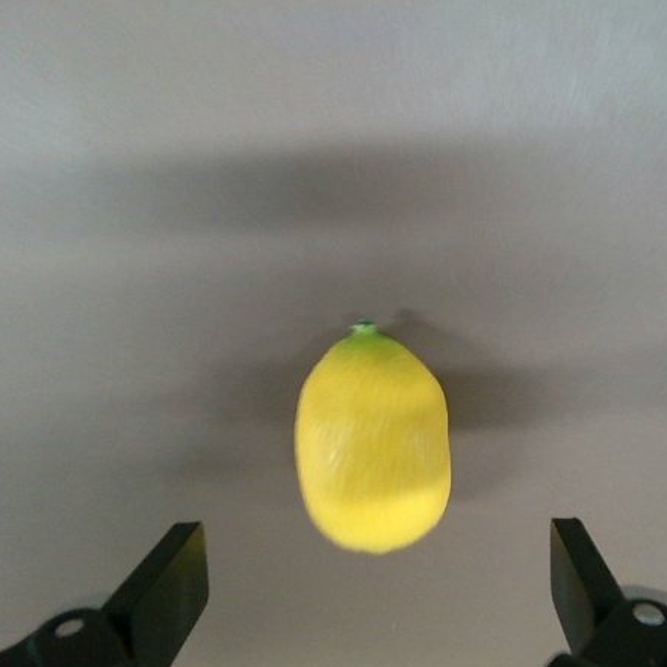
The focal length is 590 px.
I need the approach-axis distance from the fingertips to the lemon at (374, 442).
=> 2 in
